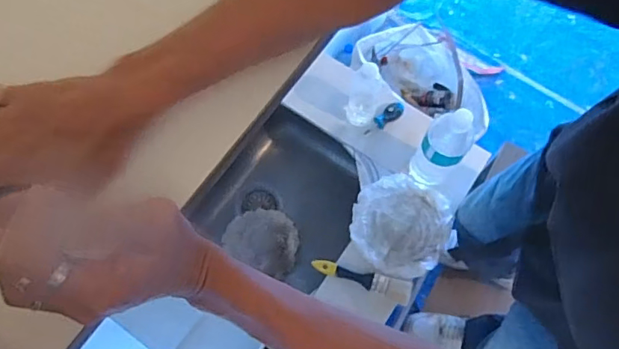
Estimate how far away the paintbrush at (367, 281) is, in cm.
92.4
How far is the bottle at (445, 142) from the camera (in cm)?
87.9
